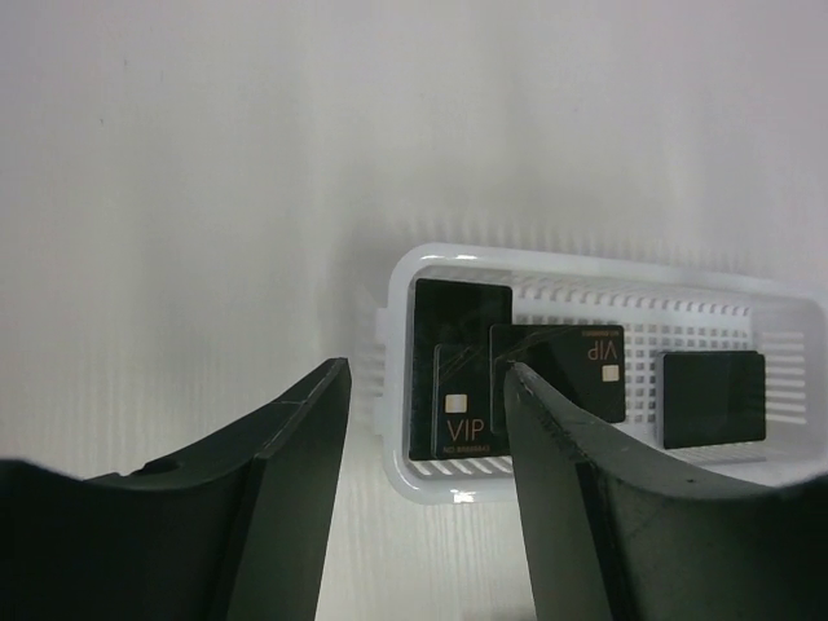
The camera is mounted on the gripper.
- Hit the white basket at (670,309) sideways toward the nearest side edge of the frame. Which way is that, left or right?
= right
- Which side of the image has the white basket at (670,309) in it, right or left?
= right
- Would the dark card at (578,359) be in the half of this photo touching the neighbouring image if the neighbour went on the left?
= no
